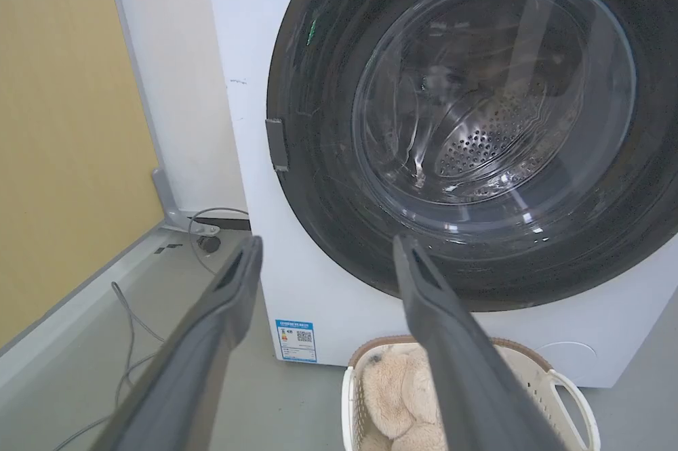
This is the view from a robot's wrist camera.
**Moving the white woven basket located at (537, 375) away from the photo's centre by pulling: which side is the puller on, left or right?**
right

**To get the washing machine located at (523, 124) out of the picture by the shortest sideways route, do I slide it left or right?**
right

